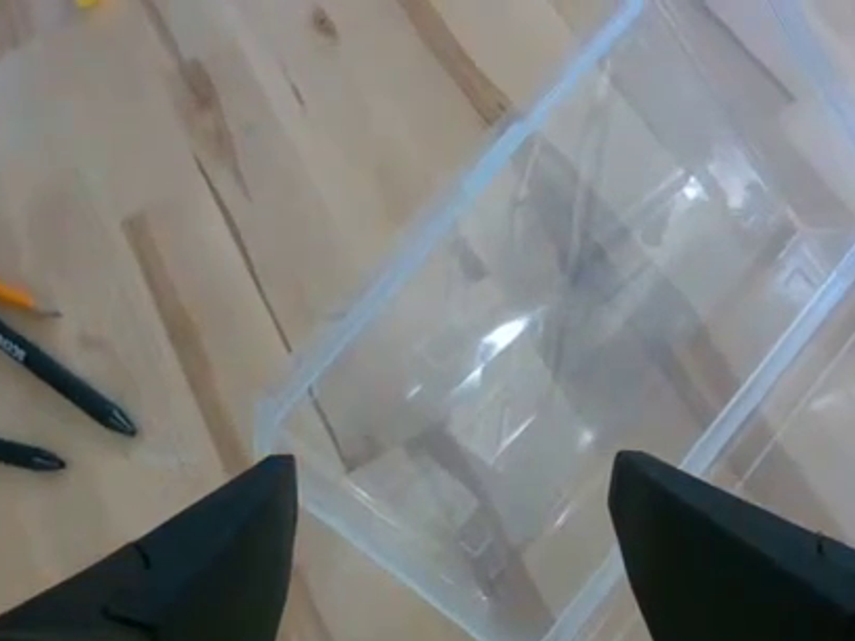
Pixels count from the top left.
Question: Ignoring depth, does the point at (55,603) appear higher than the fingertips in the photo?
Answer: No.

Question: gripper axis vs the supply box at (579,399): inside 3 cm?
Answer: No.

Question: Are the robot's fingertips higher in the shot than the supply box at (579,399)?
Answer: No.

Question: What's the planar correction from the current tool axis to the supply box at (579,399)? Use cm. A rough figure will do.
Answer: Move 6 cm right and 4 cm down.

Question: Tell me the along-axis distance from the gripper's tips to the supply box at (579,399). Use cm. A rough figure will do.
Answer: 15 cm along the approach axis.

